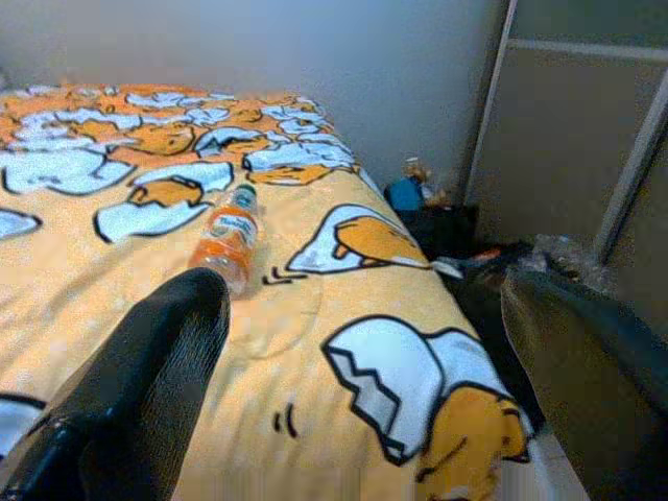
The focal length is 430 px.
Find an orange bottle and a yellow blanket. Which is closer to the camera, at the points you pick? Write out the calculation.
Orange bottle: pixel (223, 251), depth ≈ 37.2 cm
Yellow blanket: pixel (356, 388), depth ≈ 32.5 cm
Depths: 32.5 < 37.2
Answer: yellow blanket
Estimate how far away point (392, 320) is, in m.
0.370
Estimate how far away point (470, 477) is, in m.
0.354
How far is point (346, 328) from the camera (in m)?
0.357
